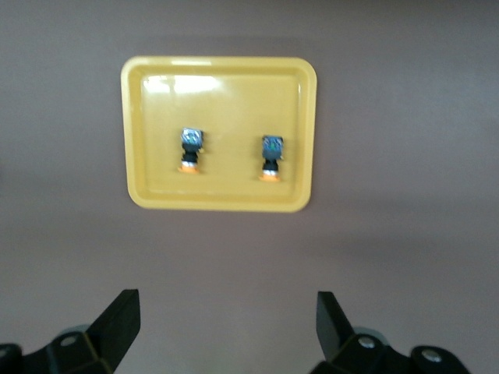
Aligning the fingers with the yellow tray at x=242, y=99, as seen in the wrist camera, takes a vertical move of 17.4 cm up.
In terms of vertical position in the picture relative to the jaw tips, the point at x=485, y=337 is further down.
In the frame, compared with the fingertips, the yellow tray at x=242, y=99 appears higher.
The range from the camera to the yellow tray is 54.1 cm.
